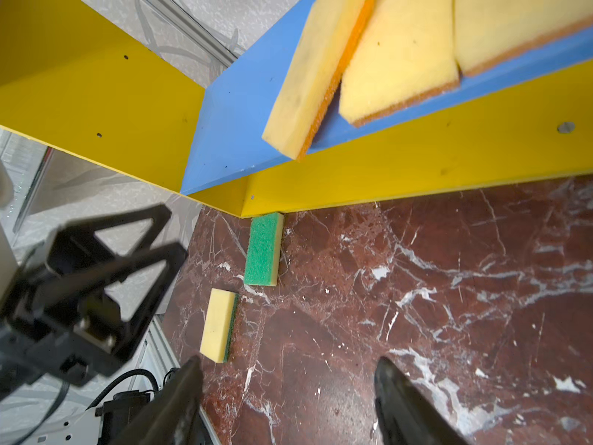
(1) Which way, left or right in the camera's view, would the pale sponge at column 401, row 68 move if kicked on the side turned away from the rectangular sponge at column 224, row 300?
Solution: Left.
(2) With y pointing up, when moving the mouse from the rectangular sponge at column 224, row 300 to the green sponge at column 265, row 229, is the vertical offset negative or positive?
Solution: Positive.
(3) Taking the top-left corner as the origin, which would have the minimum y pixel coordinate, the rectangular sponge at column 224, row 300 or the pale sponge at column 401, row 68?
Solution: The pale sponge.
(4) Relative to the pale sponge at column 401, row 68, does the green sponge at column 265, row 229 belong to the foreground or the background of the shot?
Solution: The background.
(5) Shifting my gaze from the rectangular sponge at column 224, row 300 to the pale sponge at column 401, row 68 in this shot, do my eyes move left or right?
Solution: Right.
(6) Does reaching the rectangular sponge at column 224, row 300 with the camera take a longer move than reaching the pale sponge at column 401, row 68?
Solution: Yes.
